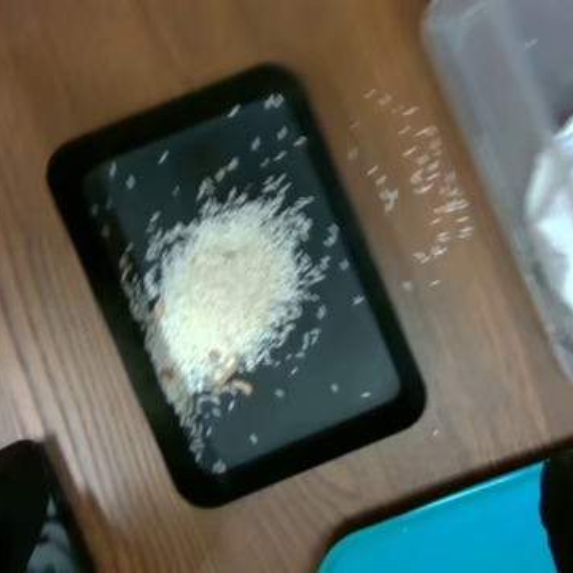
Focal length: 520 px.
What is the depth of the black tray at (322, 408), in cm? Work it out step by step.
Actual size ≈ 28.1 cm
Edge pixels: (162, 105), (310, 466)
Size in the image = sqrt((310 - 162)^2 + (466 - 105)^2) = 390 px
Distance from the camera = focal length * actual size / size in the image = 520 * 28.1 / 390 = 37.5 cm
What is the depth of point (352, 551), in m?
0.393
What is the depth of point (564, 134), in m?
0.365
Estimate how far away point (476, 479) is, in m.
0.400
